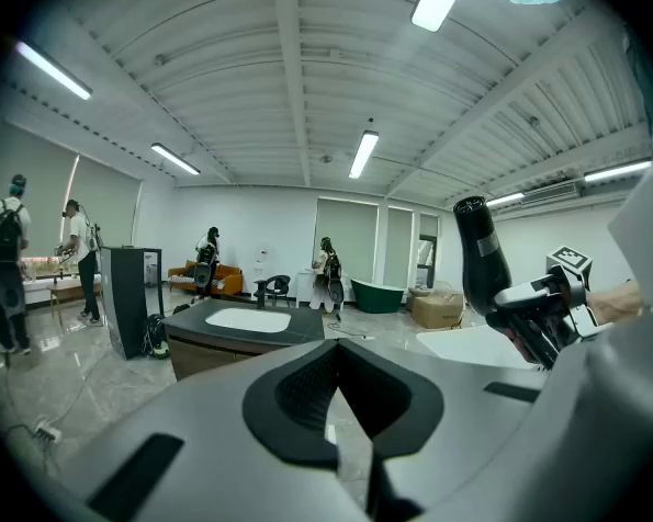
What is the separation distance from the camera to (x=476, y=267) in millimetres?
188

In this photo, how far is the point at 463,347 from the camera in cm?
92.6

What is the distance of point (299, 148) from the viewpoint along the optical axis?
7.098 ft

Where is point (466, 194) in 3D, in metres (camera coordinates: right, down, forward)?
(3.137, -1.497, 2.873)

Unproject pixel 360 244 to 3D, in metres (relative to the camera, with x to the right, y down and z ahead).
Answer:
(0.809, -0.408, 3.869)

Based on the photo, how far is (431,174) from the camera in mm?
2624

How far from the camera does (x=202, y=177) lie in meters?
3.424

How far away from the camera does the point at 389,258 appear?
12.718 ft

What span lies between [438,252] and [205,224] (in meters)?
6.068

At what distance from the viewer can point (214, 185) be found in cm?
362.1

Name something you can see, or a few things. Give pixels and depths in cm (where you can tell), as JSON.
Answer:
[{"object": "dryer", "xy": [482, 258], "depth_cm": 17.8}, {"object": "counter", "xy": [243, 327]}]

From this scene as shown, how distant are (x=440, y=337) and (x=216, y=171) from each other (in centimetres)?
439.0

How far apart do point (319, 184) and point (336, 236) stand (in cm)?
123.8

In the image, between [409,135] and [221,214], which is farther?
[221,214]

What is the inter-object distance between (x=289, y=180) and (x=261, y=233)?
4.517 feet

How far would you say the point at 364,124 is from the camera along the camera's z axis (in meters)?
1.746

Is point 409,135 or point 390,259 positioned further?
point 390,259

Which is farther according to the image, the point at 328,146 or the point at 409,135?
the point at 328,146
